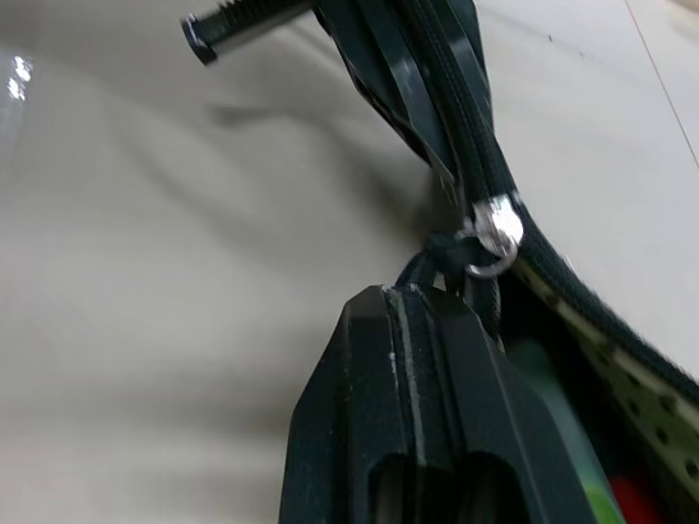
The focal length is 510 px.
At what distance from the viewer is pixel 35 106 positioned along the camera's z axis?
0.581ft

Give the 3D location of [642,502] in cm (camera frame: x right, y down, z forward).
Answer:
(6.6, 5.5, 11.4)

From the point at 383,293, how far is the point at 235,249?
0.11 m

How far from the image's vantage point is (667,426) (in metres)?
0.10

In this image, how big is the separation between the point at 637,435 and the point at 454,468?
0.07 m

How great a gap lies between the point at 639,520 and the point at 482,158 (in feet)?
0.30

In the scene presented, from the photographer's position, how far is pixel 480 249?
102mm

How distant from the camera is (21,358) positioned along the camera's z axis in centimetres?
14.1

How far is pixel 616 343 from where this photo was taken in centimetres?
9.7

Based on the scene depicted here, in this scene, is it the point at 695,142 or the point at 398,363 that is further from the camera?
the point at 695,142

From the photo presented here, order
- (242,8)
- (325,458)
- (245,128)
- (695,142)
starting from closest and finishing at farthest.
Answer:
(325,458)
(242,8)
(245,128)
(695,142)

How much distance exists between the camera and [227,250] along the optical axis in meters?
0.18

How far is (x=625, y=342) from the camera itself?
96 mm

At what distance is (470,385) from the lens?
6.3 cm

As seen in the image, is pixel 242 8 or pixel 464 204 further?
pixel 242 8

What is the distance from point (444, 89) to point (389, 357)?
6.9 centimetres

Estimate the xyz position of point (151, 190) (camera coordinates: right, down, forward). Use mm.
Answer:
(-70, -25, 177)

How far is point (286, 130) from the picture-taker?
0.20 m

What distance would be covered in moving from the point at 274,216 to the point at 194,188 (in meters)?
0.03

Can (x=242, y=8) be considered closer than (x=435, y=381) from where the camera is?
No

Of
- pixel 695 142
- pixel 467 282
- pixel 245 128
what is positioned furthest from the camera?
pixel 695 142

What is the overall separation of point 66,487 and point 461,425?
122mm

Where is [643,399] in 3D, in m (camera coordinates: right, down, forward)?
(0.058, 0.027, 0.099)
